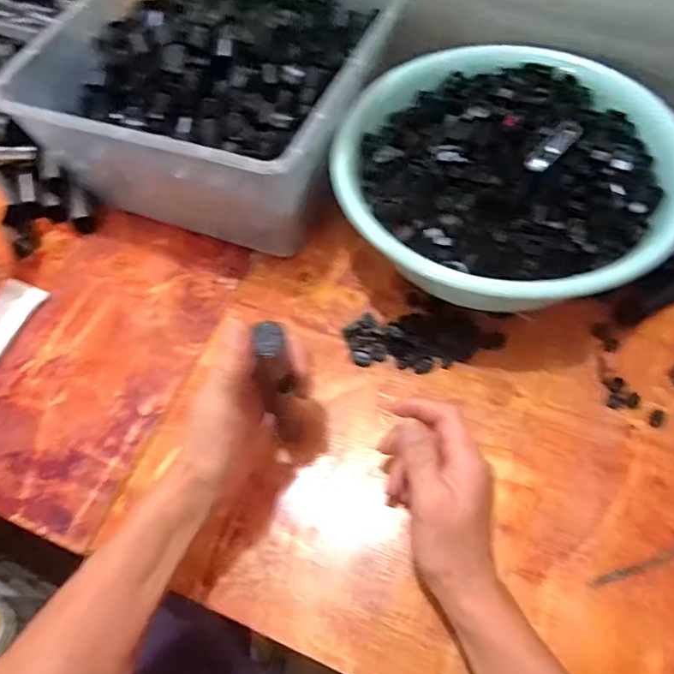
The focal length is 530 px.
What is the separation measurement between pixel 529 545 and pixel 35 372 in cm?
46.5

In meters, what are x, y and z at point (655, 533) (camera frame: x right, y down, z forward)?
(0.246, 0.152, 0.401)

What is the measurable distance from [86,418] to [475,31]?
0.56 meters

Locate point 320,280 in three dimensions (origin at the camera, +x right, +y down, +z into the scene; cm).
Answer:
(-1.6, -5.6, 53.0)

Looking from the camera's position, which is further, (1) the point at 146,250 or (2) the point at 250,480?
(1) the point at 146,250

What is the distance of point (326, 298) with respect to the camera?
520 millimetres

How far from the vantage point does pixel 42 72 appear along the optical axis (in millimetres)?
541

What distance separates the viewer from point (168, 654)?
0.51 metres

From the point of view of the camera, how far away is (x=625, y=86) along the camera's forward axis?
0.49 metres

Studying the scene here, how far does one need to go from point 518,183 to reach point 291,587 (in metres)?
0.39

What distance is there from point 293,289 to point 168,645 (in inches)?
14.84

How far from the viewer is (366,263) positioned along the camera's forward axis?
0.54 meters

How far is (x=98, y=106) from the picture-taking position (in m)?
0.51

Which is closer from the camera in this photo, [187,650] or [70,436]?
[70,436]

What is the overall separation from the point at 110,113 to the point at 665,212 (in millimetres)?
512

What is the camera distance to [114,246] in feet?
1.83

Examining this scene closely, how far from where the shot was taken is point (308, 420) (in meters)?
0.45

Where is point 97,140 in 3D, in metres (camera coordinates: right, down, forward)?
(-0.226, -0.185, 0.502)

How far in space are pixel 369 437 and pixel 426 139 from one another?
279 mm

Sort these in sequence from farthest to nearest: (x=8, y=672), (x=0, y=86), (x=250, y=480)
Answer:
(x=0, y=86) → (x=250, y=480) → (x=8, y=672)

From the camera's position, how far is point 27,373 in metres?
0.50

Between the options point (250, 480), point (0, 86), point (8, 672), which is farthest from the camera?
point (0, 86)

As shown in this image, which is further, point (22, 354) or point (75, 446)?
point (22, 354)
